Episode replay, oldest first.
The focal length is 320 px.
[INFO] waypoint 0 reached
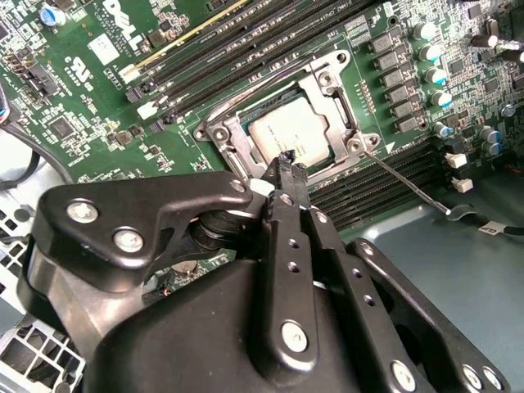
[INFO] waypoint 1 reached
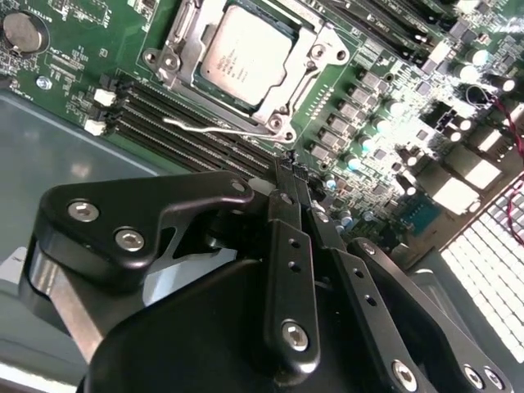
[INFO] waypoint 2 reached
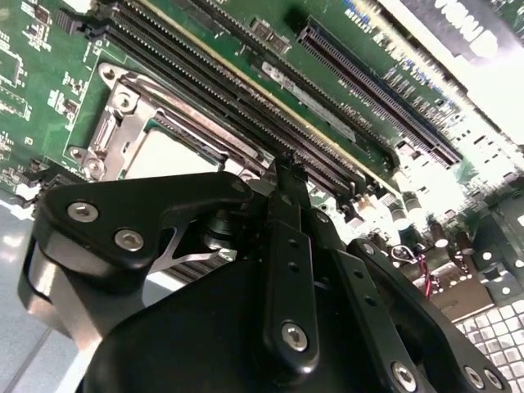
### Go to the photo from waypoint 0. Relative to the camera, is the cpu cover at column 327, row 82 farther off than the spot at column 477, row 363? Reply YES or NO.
YES

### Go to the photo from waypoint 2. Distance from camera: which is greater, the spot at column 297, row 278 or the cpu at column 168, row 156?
The cpu at column 168, row 156

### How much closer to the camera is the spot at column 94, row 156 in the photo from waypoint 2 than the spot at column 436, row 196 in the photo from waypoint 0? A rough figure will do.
58 millimeters

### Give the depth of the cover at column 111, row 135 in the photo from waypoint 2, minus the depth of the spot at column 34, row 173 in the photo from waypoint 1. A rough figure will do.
-55 millimeters

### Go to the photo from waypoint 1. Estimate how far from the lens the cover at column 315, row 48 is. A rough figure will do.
178 millimeters

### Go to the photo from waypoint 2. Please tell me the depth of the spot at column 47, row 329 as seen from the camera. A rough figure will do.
177 millimeters

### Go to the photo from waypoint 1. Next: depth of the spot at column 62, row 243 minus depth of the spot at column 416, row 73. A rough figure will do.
-121 millimeters

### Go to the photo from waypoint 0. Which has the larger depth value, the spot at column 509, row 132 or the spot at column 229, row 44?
The spot at column 509, row 132

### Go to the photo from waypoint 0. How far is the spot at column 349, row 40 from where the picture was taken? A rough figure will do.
179 millimeters

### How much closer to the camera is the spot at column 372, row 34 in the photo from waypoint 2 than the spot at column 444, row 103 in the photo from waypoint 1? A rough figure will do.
70 millimeters

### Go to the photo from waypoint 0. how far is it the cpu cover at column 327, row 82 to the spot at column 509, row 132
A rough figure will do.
128 millimeters

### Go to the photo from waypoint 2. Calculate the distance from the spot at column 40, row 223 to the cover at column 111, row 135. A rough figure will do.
103 millimeters

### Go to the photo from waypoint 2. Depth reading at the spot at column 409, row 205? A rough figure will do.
167 millimeters

